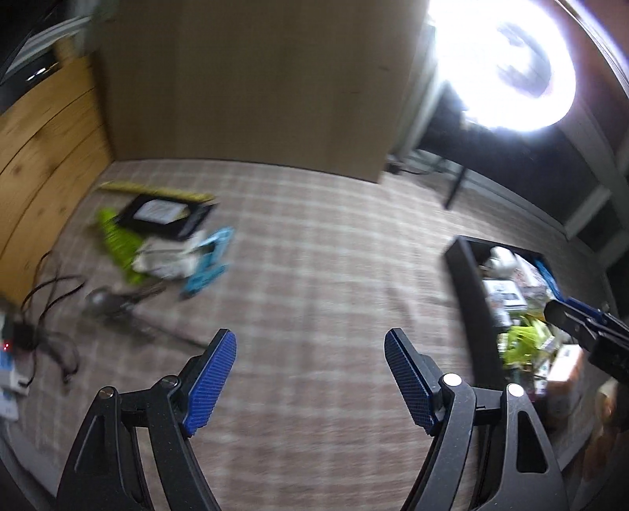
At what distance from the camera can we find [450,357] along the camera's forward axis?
241 mm

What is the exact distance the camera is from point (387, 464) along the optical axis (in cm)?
16.8

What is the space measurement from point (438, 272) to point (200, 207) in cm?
33.5

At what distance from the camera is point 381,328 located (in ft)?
0.818

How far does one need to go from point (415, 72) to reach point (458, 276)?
1.217 feet

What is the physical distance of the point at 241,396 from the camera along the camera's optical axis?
189 millimetres

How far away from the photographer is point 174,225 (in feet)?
0.833

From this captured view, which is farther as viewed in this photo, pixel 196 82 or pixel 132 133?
pixel 132 133

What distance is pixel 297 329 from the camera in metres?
0.234

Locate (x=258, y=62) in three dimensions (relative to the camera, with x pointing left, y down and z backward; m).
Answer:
(0.074, -0.285, -0.242)

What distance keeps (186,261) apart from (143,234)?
0.079 metres

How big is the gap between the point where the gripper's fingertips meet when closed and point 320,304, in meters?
0.124

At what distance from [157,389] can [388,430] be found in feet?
0.712

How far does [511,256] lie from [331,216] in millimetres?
302

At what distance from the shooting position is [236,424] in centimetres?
17.4

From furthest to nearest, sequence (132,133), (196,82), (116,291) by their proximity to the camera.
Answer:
(132,133)
(196,82)
(116,291)

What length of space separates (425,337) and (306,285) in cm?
15.2

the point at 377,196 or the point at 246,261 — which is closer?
the point at 246,261

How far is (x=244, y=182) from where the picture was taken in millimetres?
337

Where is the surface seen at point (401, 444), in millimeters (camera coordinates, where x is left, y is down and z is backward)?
(-92, 180, -181)

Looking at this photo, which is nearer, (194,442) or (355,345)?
(194,442)

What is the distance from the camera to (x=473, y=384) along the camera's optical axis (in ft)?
0.736

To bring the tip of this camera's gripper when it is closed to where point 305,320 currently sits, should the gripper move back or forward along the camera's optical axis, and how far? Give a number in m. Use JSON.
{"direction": "forward", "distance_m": 0.110}

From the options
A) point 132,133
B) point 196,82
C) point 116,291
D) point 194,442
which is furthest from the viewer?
point 132,133

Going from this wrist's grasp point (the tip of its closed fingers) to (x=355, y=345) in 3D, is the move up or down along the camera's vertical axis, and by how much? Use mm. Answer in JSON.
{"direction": "down", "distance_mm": 47}

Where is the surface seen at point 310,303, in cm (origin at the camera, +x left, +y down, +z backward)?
(0.1, 4.0, -25.3)

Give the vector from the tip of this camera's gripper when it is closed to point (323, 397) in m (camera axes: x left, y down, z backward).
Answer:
(-0.012, 0.088, -0.071)
